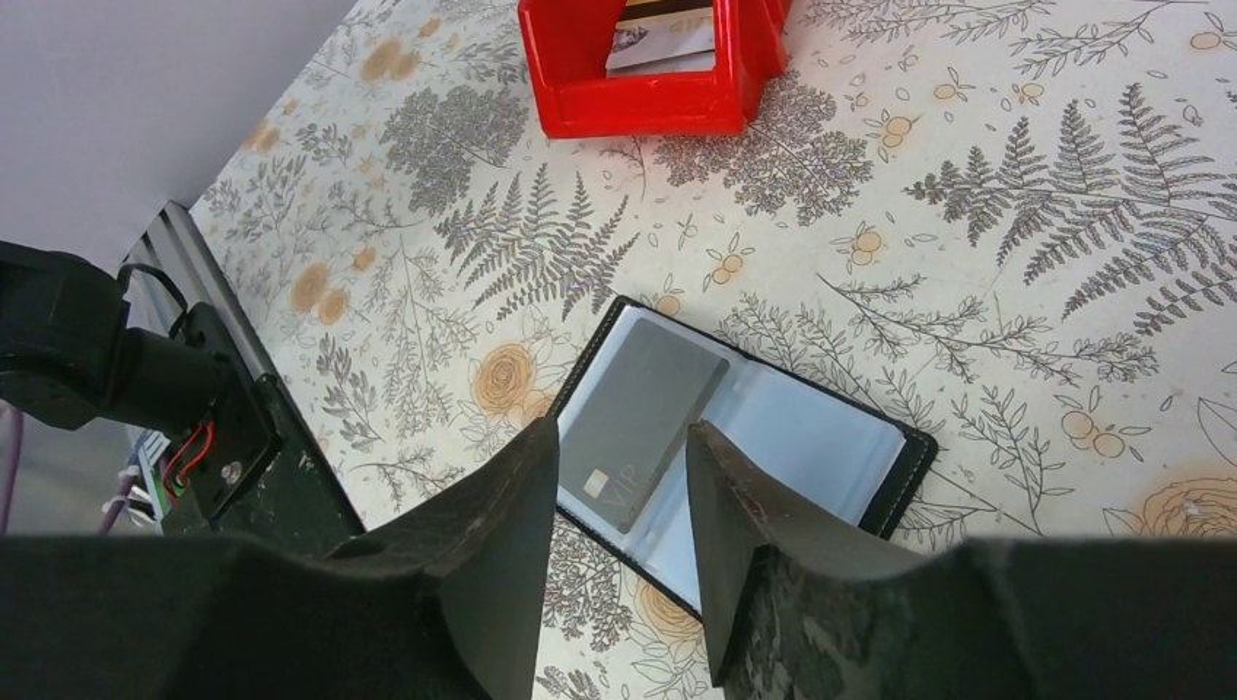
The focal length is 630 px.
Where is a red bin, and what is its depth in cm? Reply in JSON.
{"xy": [698, 102], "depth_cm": 29.7}
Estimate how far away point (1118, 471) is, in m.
0.201
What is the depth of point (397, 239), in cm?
43.1
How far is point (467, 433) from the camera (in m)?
0.336
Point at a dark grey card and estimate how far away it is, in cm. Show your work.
Pixel: (662, 372)
Edge pixels: (584, 502), (683, 340)
Apparent size = √((683 - 584)² + (502 - 340)²) = 190 px
Actual size ≈ 8.3 cm
Depth = focal length × actual size / apparent size = 630 × 8.3 / 190 = 27.5 cm
